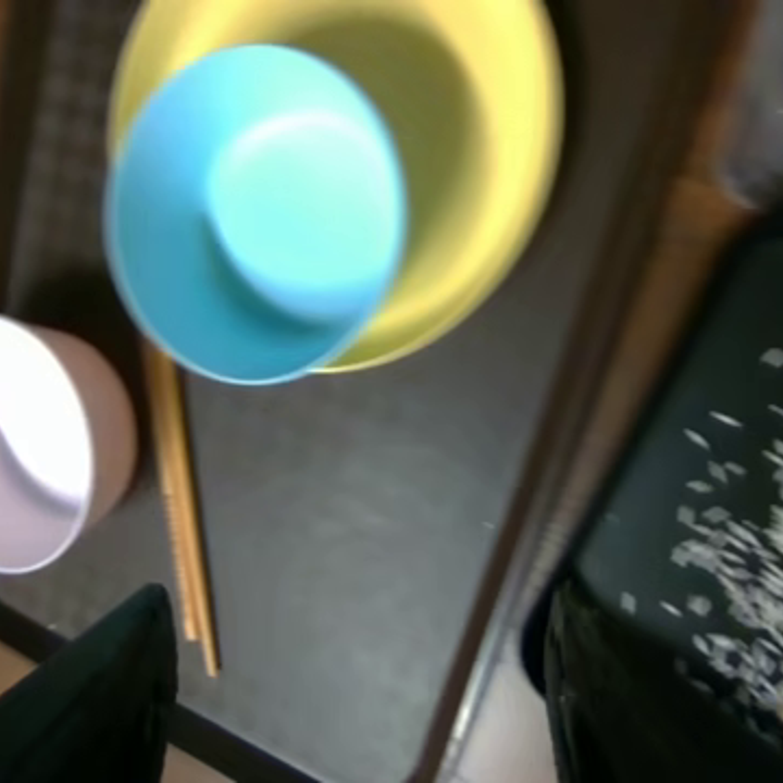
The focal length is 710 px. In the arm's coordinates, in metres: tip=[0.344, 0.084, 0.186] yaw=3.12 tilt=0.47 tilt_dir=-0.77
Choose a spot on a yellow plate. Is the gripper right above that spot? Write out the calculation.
Yellow plate: at (453, 64)
Spot straight below the gripper: (527, 425)
Offset right in the picture ≈ -0.031 m
Offset up in the picture ≈ 0.136 m
Picture right, in the arm's axes = (cos(yaw), sin(yaw)) = (cos(3.12), sin(3.12)) = (-1.000, 0.022)
Picture up, in the arm's axes = (-sin(yaw), cos(yaw)) = (-0.022, -1.000)
Move = offset right × picture right + offset up × picture up = -0.031 × (-1.000, 0.022) + 0.136 × (-0.022, -1.000) = (0.028, -0.137) m
New position = tip + move = (0.344, 0.084) + (0.028, -0.137) = (0.372, -0.053) m
Distance to move = √(0.028² + (-0.137)²) = 0.140 m
Lined up (within 0.02 m)? 0.140 ≥ 0.02, so no
